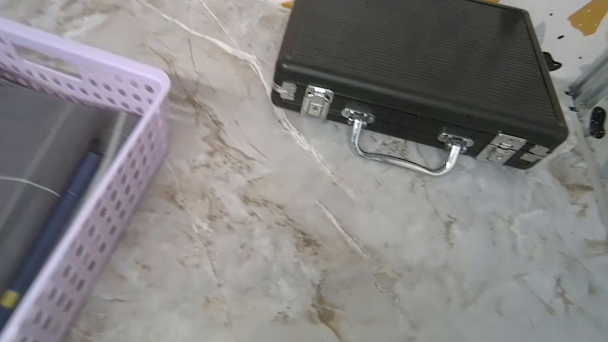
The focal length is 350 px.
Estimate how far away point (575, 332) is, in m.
0.30
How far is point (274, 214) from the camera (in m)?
0.33
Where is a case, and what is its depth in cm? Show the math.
Pixel: (415, 43)
Edges: (280, 47), (563, 113)
Apparent span = √((563 - 280)² + (113 - 47)²) = 291 px
Real span ≈ 29.0 cm
Depth = focal length · real span / apparent span = 350 · 29.0 / 291 = 34.9 cm
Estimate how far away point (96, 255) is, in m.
0.27
